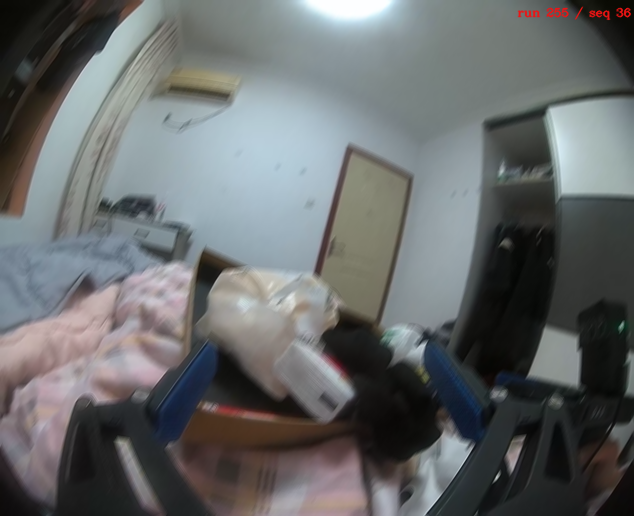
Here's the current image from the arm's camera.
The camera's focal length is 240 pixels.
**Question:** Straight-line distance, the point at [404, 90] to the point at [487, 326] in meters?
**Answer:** about 2.26 m

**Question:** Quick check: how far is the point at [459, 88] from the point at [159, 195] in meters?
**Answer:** about 2.92 m

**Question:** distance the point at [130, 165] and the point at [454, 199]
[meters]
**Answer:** about 3.10 m

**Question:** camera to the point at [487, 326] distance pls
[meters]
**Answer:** about 1.08 m

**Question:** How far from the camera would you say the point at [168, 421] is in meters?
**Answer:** about 0.06 m

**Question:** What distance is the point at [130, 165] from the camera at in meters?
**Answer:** about 1.62 m

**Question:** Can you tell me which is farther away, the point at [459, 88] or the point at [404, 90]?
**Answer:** the point at [404, 90]

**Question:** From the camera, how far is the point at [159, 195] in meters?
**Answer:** about 1.79 m

